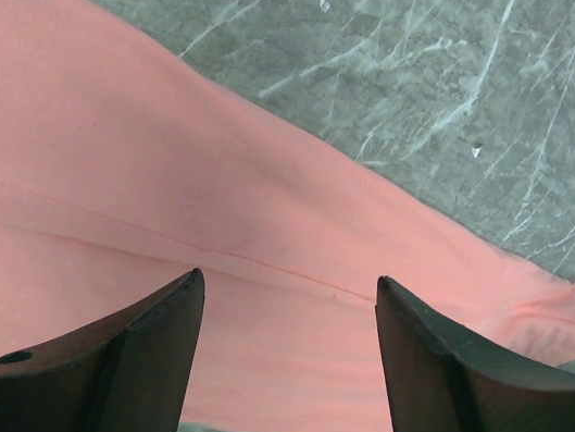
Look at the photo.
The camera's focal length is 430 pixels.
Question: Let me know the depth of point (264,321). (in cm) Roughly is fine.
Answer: Depth: 30 centimeters.

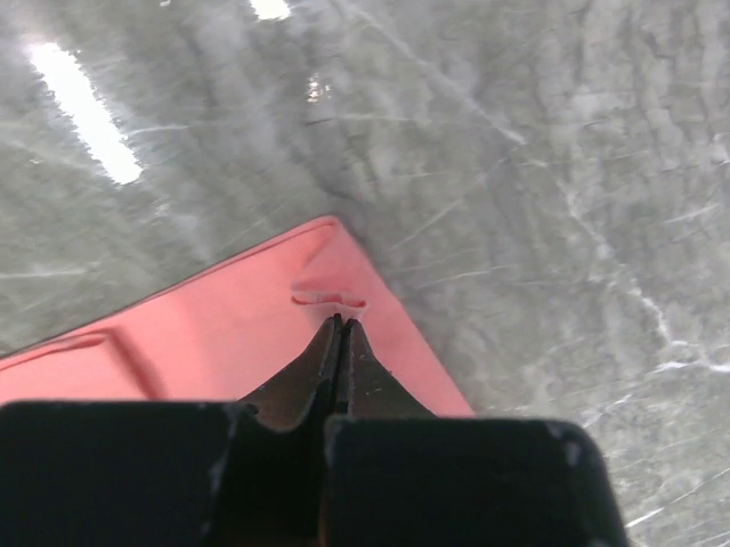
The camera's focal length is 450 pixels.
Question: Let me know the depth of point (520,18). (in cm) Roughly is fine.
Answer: Depth: 16 centimeters.

